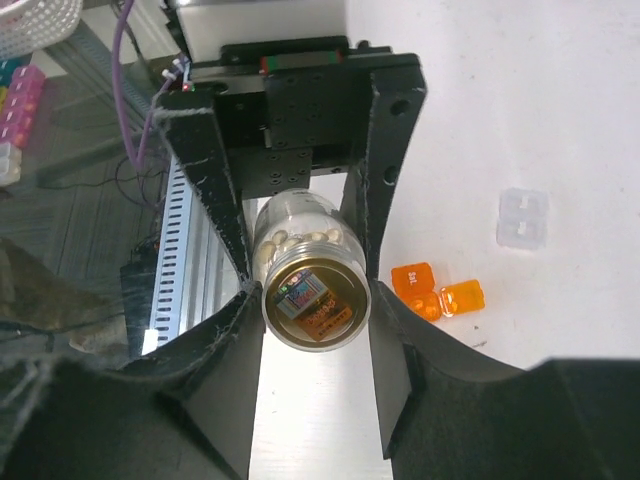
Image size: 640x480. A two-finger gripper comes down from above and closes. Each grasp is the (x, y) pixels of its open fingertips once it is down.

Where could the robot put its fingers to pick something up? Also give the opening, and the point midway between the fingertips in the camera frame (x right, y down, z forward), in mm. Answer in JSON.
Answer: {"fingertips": [[493, 244], [554, 196]], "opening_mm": 84, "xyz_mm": [210, -24, 402]}

